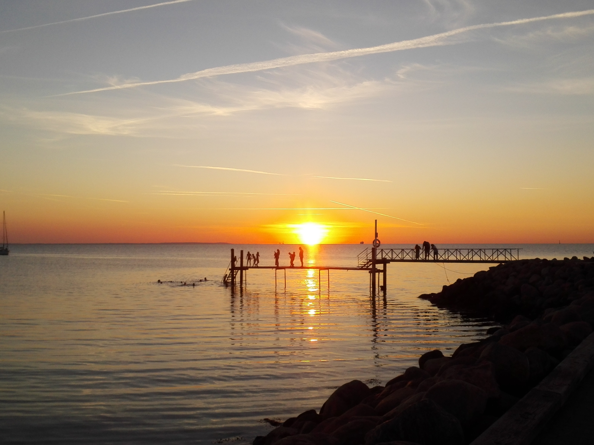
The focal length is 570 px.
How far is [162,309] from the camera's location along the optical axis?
102ft

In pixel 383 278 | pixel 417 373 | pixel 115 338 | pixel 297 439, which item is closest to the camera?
pixel 297 439

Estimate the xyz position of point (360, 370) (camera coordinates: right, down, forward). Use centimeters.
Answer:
(171, 401, 1539)

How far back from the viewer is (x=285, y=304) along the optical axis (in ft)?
118

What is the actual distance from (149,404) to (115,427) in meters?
1.40

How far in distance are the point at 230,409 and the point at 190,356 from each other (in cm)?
612

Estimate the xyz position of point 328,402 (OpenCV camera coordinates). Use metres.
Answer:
(0.51, 2.88, 9.10)

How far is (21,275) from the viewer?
62.9 meters

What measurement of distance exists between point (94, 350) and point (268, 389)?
308 inches

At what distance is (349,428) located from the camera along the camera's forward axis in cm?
666

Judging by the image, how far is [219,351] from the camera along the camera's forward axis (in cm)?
1820

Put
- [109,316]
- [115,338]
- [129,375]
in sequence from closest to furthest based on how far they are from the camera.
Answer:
[129,375] < [115,338] < [109,316]

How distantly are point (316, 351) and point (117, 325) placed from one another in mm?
10508

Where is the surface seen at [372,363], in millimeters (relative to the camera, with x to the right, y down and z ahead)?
(2179, 4060, 16364)

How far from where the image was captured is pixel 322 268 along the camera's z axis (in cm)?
3951

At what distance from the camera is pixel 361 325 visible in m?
25.2

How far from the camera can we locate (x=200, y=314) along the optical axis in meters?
28.9

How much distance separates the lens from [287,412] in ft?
37.7

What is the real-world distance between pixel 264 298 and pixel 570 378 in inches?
1358

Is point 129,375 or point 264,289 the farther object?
point 264,289

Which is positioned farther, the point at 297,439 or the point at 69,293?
the point at 69,293

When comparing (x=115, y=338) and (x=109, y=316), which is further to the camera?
(x=109, y=316)

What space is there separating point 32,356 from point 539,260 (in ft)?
98.6
